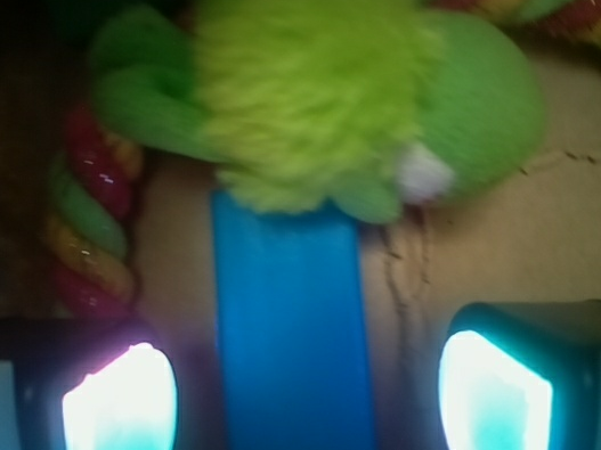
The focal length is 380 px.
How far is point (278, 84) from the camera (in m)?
0.052
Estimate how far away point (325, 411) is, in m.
0.080
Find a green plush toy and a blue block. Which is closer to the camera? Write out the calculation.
Green plush toy: at (322, 88), depth: about 5.2 cm
Blue block: at (289, 279), depth: about 8.2 cm
Comparison: 5.2 < 8.2
Closer: green plush toy
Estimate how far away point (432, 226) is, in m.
0.100
